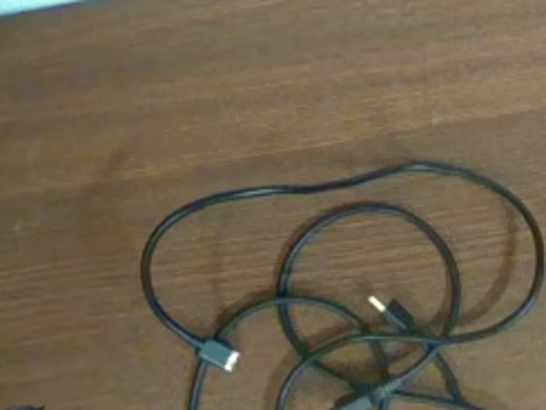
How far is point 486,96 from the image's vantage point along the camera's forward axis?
49.5 cm

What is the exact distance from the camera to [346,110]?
0.519 m

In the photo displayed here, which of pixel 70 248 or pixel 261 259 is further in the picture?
pixel 70 248

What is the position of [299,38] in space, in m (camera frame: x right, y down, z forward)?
(0.021, -0.123, 0.543)

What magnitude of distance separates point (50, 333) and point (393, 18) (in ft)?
1.074

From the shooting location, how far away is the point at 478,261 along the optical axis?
46.8 centimetres

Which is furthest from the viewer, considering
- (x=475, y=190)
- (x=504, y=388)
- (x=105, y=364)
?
(x=105, y=364)

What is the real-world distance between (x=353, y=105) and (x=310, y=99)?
0.032 metres

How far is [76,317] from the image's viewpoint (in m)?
0.532

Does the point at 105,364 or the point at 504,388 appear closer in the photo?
the point at 504,388

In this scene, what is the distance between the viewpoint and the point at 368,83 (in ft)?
1.705

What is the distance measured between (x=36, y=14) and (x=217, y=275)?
0.260 meters

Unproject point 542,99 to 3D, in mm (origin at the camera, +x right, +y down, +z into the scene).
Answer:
(188, -75, 484)

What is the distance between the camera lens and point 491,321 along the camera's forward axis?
457mm

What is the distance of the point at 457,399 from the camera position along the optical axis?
17.66 inches

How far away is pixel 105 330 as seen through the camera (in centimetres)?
52.3

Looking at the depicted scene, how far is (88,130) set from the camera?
1.859 ft

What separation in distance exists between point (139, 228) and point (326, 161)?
0.458 ft

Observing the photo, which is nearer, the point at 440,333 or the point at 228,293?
the point at 440,333

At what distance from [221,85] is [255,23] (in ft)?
0.179

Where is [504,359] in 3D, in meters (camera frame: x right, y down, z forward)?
(0.148, 0.100, 0.448)

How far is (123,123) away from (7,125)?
90 millimetres

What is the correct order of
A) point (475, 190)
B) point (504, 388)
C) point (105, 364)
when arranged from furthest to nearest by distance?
point (105, 364) > point (475, 190) > point (504, 388)
